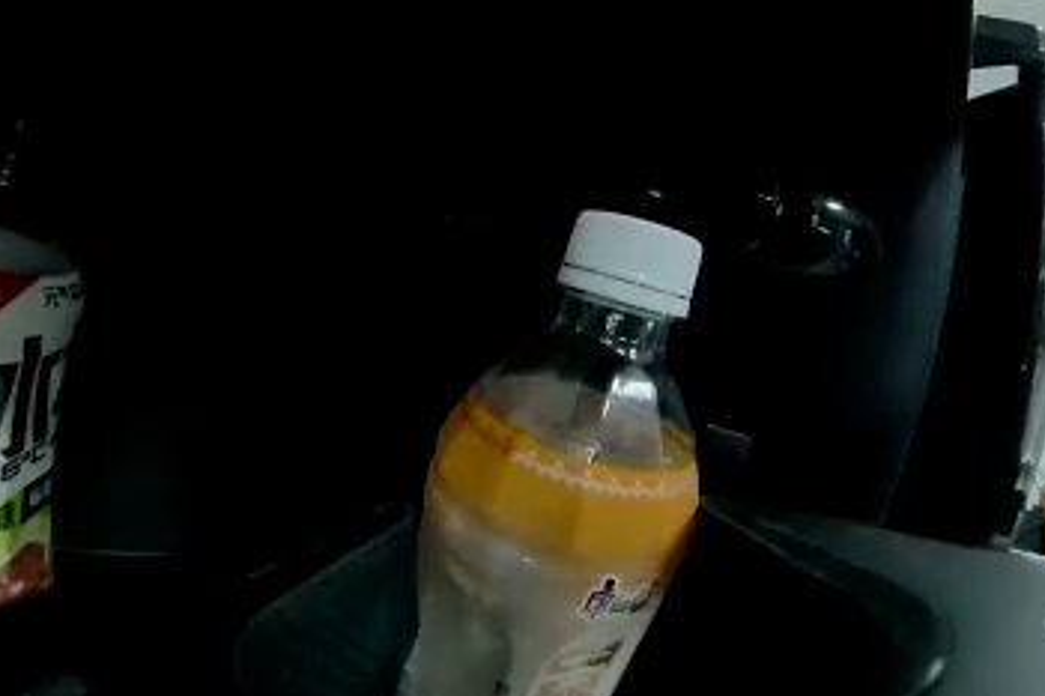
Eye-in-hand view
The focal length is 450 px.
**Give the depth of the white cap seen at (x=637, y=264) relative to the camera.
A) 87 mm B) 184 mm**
A

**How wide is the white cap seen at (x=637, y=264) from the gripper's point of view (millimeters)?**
17 mm

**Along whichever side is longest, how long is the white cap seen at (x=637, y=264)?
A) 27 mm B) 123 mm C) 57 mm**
A

